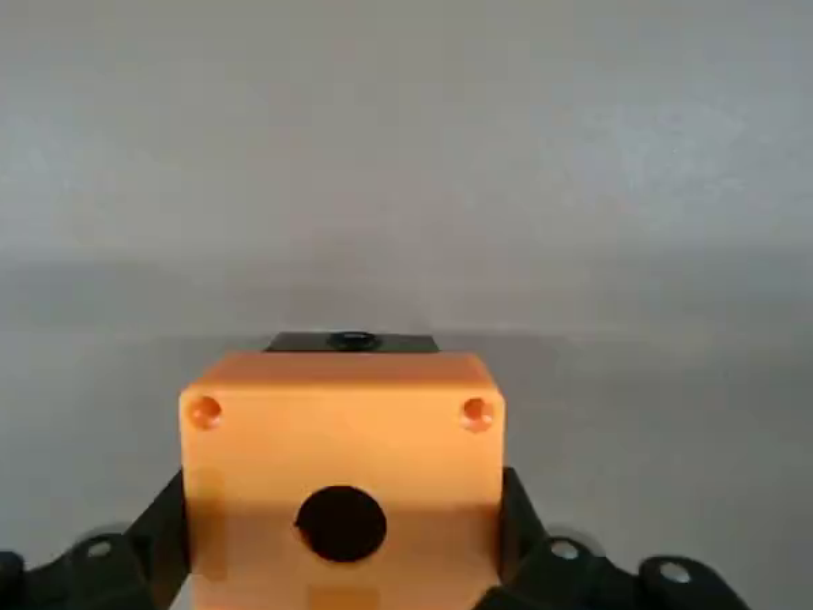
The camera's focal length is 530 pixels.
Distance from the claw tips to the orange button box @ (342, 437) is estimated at 1.6 inches.
